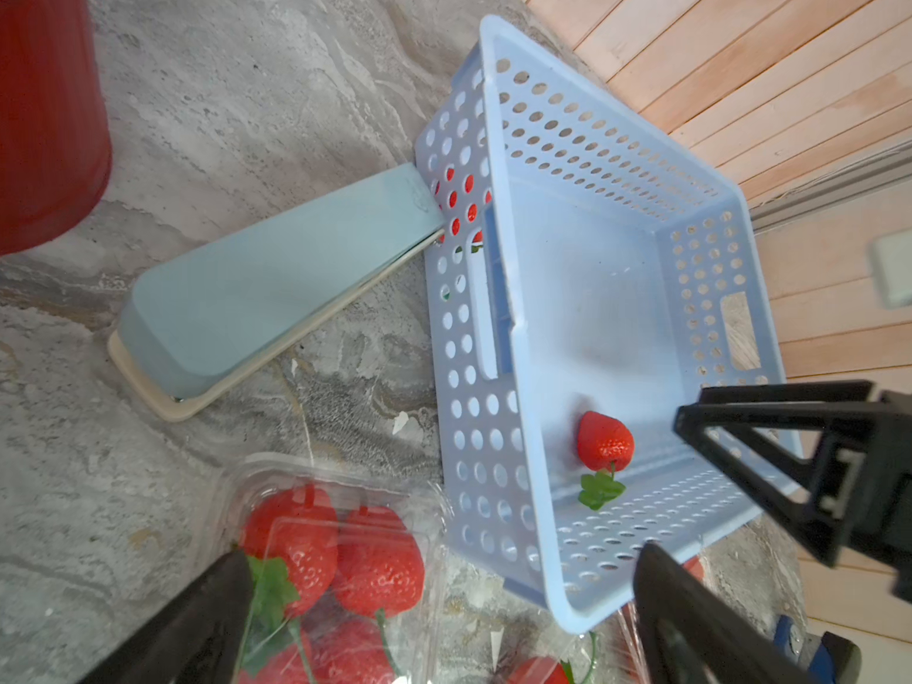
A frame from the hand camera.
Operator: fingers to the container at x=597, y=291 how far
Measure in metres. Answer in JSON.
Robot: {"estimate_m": 0.294}
